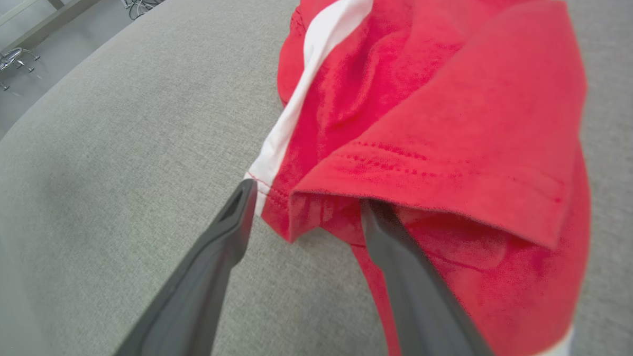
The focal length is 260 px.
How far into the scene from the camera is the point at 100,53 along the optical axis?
1.168 ft

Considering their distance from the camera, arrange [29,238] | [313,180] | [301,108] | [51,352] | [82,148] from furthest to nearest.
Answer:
[82,148]
[29,238]
[51,352]
[301,108]
[313,180]

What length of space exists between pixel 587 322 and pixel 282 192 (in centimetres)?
12.1

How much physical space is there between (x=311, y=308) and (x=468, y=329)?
72 millimetres

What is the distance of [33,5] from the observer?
2016 mm

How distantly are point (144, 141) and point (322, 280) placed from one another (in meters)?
0.185

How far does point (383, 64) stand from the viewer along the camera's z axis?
0.124m

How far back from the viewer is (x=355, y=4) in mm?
119

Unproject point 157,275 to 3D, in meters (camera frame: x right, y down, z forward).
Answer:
(-0.091, 0.056, 0.144)

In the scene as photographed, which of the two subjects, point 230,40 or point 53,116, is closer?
point 230,40

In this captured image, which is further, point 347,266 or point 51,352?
point 51,352

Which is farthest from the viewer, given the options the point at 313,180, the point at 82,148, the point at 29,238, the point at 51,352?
the point at 82,148

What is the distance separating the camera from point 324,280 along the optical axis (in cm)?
11.8

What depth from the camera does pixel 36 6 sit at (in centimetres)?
203.3

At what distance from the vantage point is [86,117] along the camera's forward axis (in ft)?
0.844

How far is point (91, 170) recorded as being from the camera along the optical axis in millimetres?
210

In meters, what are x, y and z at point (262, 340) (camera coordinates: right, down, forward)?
(-0.024, 0.072, 0.114)

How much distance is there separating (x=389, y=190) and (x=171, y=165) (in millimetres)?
166

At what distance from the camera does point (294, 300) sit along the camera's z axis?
0.387 ft

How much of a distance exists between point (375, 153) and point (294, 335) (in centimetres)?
8.7

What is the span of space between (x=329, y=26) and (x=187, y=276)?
0.362 ft

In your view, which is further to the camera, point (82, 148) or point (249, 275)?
point (82, 148)

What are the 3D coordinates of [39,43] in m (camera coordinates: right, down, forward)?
(-2.508, -1.221, 2.118)
